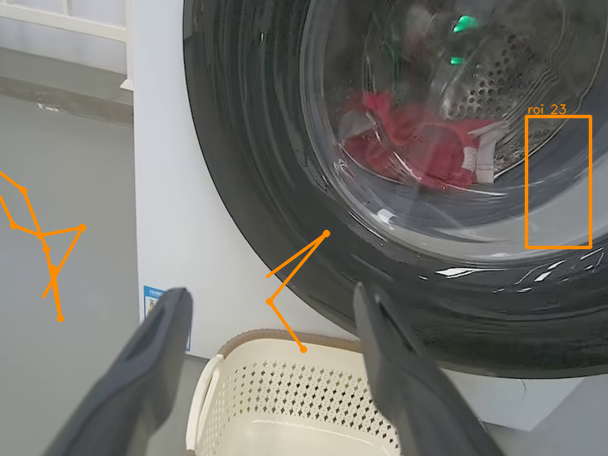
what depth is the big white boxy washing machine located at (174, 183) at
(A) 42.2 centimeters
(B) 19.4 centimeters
(A)
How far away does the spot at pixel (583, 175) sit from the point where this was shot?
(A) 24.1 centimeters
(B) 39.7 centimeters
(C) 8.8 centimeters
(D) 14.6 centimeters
(B)
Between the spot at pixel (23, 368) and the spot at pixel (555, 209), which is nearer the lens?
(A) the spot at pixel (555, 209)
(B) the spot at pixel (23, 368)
(A)
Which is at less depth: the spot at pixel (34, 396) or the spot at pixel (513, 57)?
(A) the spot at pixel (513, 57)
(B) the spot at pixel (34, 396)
(A)
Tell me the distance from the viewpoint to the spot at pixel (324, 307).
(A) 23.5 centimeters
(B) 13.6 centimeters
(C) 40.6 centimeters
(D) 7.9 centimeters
(C)
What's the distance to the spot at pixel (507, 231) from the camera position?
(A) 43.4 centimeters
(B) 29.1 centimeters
(A)
